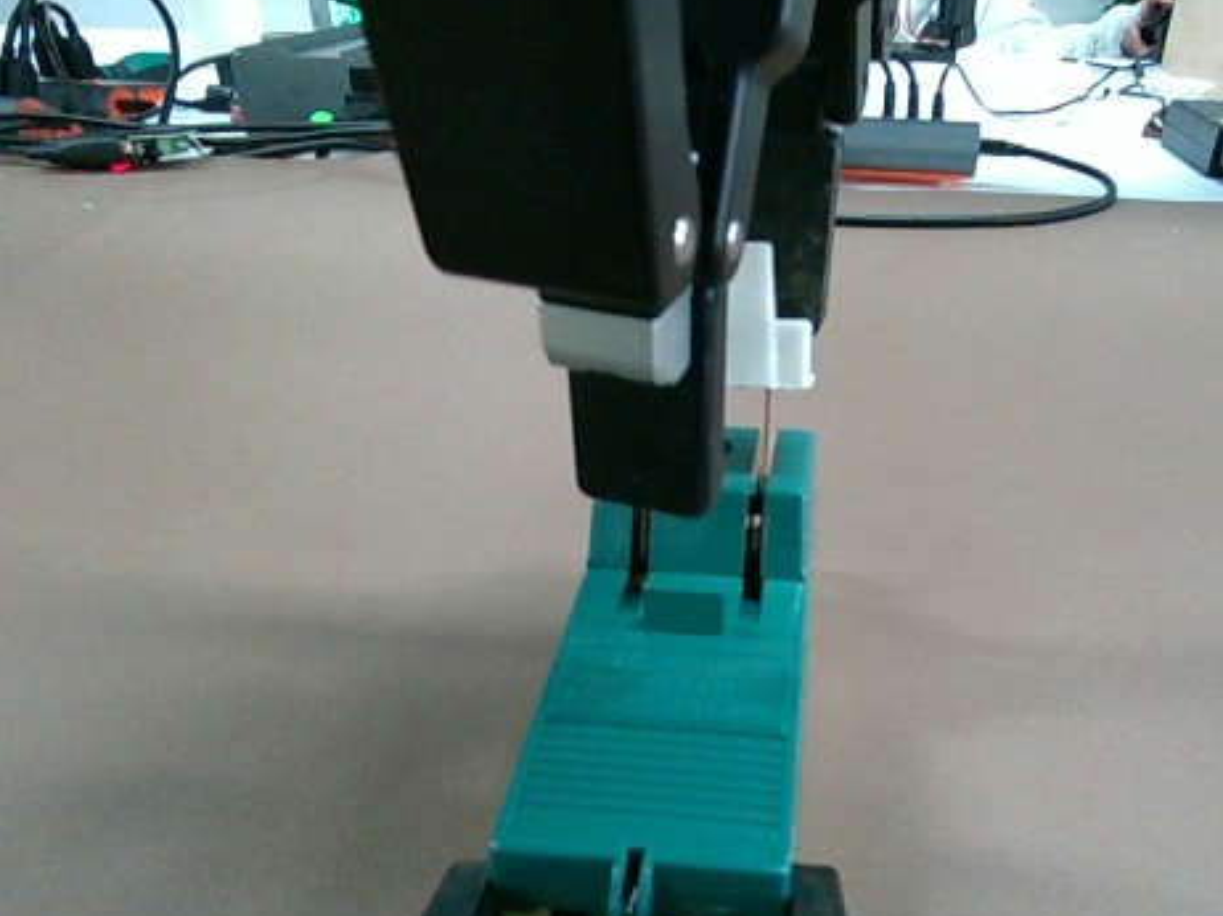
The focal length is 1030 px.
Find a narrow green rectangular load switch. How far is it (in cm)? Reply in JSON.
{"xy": [644, 837], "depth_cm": 14.6}
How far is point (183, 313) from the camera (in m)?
0.40
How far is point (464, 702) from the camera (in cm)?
21.4
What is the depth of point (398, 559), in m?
0.26
